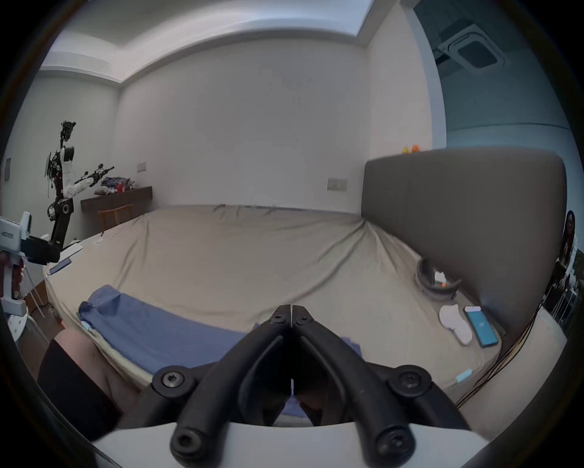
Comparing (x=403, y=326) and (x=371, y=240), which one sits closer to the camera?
(x=403, y=326)

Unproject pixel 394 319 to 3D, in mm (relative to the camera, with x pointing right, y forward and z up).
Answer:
(244, 331, -202)

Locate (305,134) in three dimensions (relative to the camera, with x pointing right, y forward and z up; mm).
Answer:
(118, 1324, 851)

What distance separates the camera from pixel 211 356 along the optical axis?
0.235 metres

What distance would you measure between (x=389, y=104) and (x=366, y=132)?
14.78 inches

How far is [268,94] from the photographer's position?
120.8cm

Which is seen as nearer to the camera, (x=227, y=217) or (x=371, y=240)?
(x=371, y=240)

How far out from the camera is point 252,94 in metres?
1.208

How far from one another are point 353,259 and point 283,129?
124.8 cm

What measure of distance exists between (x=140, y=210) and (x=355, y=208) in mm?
2381

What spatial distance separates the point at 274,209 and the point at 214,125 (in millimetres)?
997

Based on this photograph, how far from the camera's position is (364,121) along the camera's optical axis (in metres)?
1.239

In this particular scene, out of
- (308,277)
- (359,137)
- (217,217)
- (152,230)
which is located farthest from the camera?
(359,137)

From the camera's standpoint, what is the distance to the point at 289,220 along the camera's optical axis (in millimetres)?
1131

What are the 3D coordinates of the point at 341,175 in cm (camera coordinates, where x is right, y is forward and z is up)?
(43.5, 141.9, 51.8)

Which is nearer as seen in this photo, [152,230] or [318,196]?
[152,230]

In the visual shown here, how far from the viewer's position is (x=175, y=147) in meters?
1.360

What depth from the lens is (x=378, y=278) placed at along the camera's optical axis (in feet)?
1.645

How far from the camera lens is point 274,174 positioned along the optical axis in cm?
144.6

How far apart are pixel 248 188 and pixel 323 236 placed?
36.95 inches

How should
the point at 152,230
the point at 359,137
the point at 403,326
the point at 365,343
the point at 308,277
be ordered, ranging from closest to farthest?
the point at 365,343 → the point at 403,326 → the point at 308,277 → the point at 152,230 → the point at 359,137

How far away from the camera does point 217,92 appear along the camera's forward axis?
1190 millimetres

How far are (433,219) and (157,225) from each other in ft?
4.976
